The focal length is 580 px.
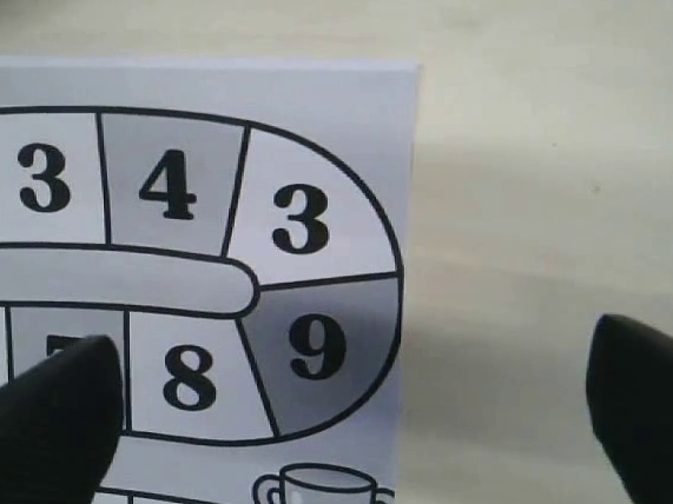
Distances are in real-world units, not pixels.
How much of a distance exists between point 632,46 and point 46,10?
0.179 meters

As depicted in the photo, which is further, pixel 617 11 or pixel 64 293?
pixel 64 293

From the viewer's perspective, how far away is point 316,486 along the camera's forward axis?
0.659ft

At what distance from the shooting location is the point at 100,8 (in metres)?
0.184

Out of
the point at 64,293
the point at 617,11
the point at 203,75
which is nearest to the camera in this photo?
the point at 617,11

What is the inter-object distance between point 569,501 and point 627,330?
0.103 metres

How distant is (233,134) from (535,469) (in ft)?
0.464

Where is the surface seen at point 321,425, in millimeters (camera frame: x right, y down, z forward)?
(-5, 58, 197)

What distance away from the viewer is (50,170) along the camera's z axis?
196 mm

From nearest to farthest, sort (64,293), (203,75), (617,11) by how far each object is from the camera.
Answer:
(617,11) < (203,75) < (64,293)

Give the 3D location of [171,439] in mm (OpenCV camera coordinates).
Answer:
(-58, 66, 206)

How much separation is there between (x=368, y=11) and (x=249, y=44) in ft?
0.124

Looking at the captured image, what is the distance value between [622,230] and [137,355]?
16.1cm

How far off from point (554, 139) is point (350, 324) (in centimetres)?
8.3

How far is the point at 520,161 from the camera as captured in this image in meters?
0.171

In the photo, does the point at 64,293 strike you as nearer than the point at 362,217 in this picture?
No

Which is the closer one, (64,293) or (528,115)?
(528,115)

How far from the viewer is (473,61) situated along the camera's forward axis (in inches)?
6.63

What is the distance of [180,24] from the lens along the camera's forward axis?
18.0 cm

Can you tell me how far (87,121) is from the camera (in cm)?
19.0

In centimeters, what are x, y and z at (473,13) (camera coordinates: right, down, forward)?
(3.9, -6.9, 16.6)

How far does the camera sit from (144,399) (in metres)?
0.205

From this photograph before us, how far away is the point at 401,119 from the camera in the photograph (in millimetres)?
174
